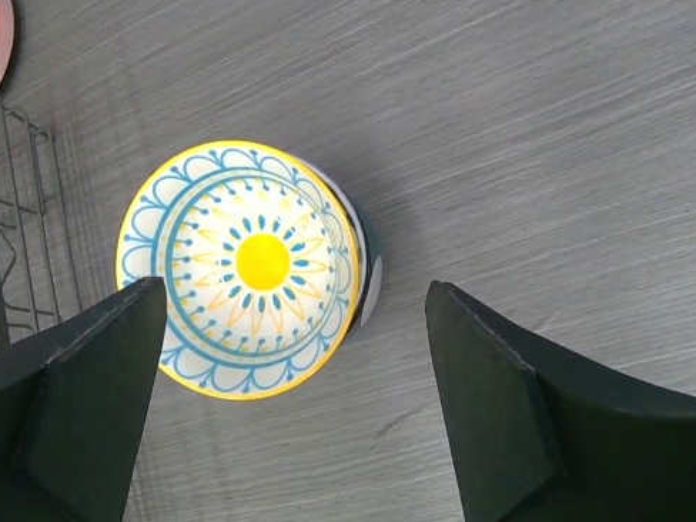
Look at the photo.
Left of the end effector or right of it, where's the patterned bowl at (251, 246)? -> left
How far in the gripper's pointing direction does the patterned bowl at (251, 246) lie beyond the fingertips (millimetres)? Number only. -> 104
